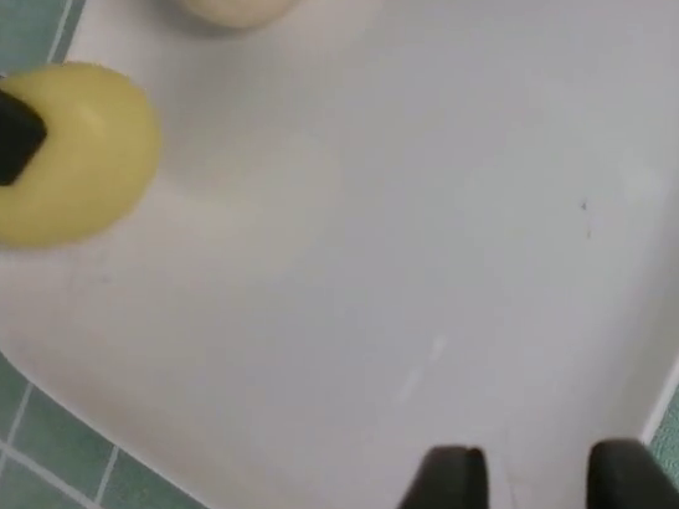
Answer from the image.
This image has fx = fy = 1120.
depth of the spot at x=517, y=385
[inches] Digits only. 11.7
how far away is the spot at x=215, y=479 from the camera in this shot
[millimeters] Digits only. 355
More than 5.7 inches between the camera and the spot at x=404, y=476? yep
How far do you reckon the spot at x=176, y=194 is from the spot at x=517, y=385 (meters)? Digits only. 0.145
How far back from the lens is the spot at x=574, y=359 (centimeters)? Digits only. 28.9
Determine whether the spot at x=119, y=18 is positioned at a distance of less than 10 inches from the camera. nope
